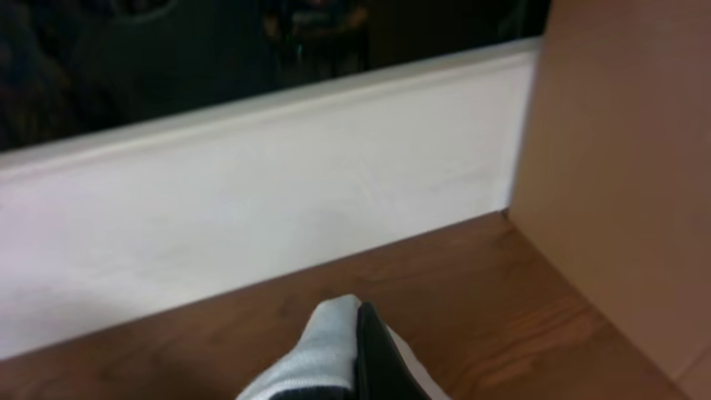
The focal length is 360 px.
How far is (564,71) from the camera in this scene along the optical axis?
0.590 metres

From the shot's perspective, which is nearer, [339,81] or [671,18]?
[671,18]

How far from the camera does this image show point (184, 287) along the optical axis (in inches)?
28.39

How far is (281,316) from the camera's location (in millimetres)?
706

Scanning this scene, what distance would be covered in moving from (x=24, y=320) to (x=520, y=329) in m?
0.898

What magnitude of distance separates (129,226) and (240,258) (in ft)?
0.671

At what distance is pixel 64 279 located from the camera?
0.631 meters

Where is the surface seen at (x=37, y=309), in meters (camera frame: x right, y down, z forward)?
(-0.573, 0.202, 0.650)

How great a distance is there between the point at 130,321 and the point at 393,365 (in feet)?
2.770

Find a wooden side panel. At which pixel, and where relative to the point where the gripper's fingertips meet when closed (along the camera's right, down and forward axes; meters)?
(622,167), offset (0.406, -0.082, 0.440)

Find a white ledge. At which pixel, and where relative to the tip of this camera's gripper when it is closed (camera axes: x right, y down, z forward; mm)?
(279,189), offset (-132, -51, 561)

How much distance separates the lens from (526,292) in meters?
0.689

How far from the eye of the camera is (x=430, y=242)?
81.6 cm

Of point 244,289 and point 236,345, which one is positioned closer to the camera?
point 236,345

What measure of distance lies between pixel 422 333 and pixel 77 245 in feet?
2.016

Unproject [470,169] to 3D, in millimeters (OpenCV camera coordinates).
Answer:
(250, -61, 763)

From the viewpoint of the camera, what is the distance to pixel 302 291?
74.7 cm

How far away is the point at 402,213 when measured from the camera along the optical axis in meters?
0.780

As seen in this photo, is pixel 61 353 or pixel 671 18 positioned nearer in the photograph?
pixel 671 18
